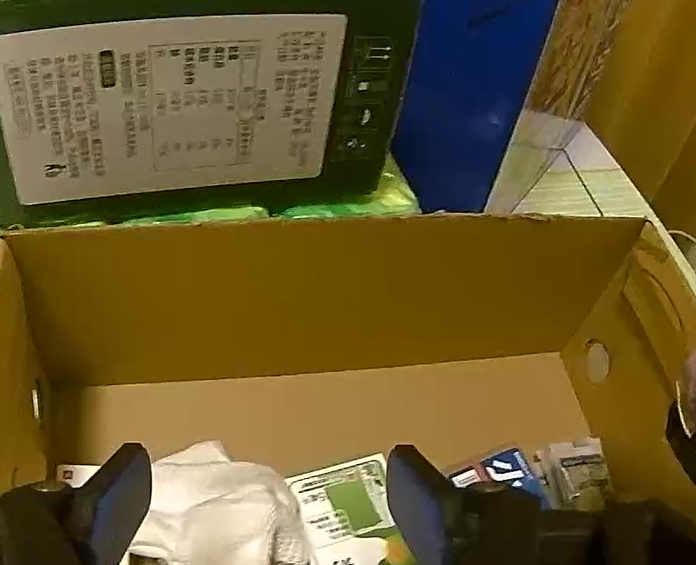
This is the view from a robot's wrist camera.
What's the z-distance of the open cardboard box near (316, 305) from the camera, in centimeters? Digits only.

33.0

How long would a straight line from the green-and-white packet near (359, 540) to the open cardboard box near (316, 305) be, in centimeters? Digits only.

12.0

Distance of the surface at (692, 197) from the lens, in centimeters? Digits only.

92.4

